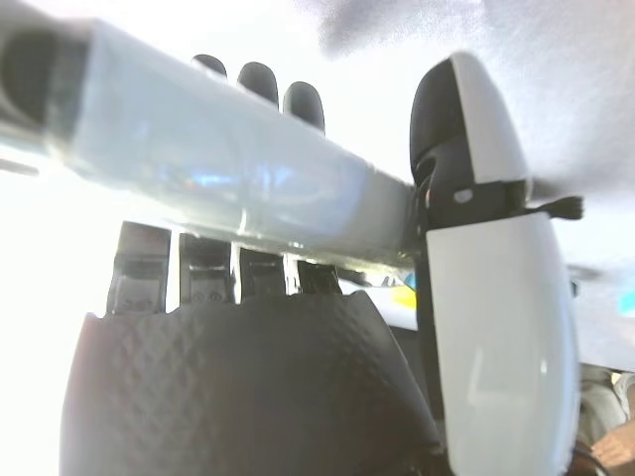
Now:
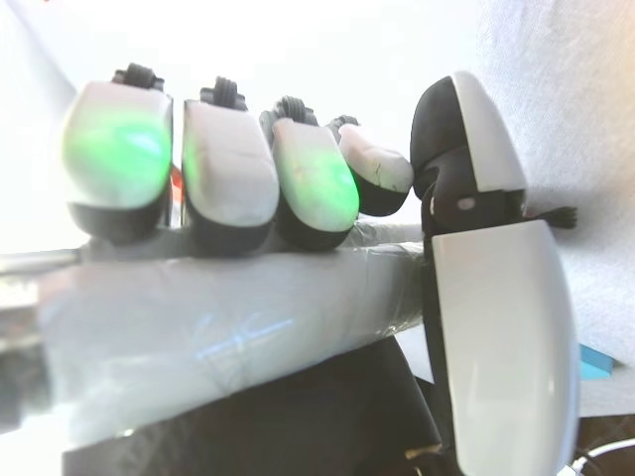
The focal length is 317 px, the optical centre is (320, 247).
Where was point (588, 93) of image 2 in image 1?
[555, 58]
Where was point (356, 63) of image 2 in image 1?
[339, 97]
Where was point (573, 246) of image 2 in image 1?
[607, 191]
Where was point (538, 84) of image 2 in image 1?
[503, 65]
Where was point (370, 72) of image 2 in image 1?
[353, 100]
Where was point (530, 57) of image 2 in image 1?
[485, 46]
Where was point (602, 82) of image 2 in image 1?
[564, 45]
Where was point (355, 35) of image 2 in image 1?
[329, 76]
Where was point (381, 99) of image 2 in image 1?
[370, 118]
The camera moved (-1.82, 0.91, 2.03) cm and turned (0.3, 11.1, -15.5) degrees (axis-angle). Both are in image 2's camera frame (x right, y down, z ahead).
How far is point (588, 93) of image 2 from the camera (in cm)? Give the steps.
Same point in image 1: (555, 58)
Lens distortion: too large to triangulate
Estimated depth ≈ 11.2 cm
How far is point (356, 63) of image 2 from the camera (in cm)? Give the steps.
Same point in image 1: (339, 97)
Lens distortion: small
With the camera's turn undone = (339, 97) rotated by (-0.3, -11.1, 15.5) degrees = (317, 102)
Parallax in x = 317 − 356 = -39 px
Pixels from centre = 317 − 320 = -3 px
Depth = (focal length × move right − pixels from centre × move ahead) ÷ parallax = (317 × (-1.82) − (-3) × 2.03) ÷ (-39) = (-576.94 − (-6.09)) ÷ (-39) = -570.85 ÷ (-39) = 14.6 cm
